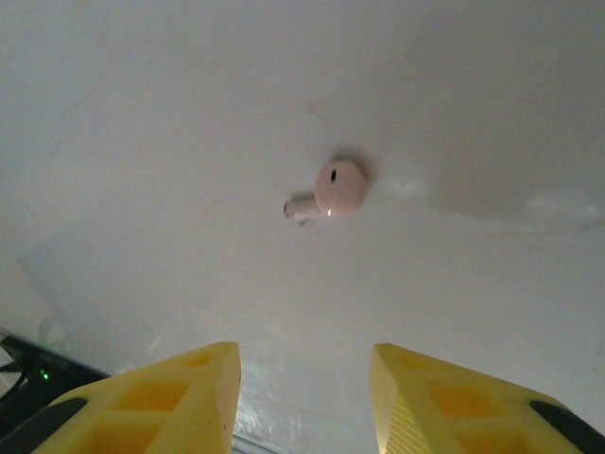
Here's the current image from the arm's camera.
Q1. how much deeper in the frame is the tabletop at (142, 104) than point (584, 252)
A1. 0.036 meters

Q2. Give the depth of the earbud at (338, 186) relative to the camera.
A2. 0.113 meters

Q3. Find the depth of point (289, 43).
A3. 0.100 meters

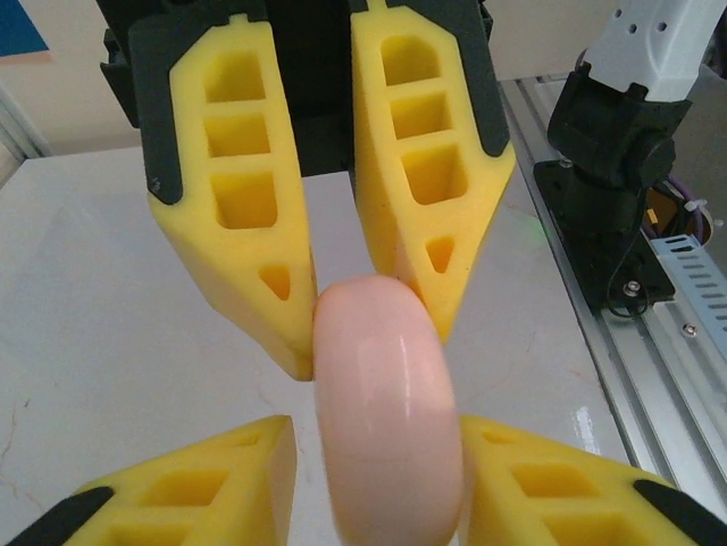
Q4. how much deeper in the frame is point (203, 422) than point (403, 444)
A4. 0.292 meters

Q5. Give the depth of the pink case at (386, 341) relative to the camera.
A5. 0.066 meters

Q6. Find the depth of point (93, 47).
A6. 0.616 meters

